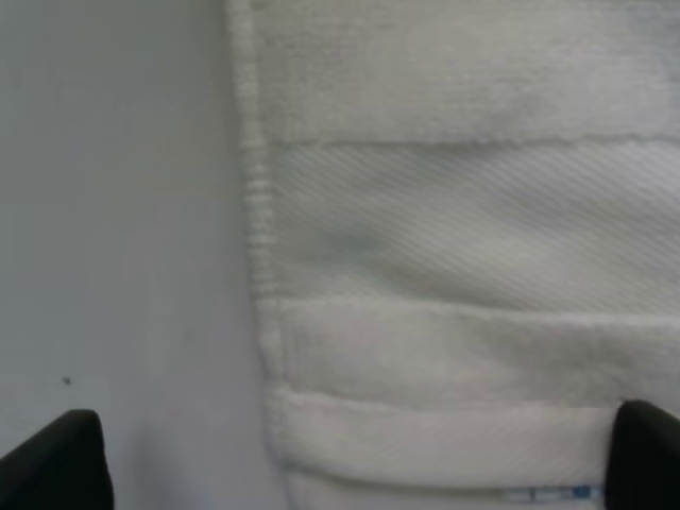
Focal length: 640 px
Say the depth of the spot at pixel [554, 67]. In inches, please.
4.1 inches

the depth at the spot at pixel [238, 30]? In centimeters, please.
11.0 centimeters

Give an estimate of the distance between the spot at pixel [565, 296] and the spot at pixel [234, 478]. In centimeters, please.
8.0 centimeters

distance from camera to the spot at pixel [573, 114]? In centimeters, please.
10.5 centimeters

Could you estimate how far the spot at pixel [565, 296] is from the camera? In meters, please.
0.114 meters

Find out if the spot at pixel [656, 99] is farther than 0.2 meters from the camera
No

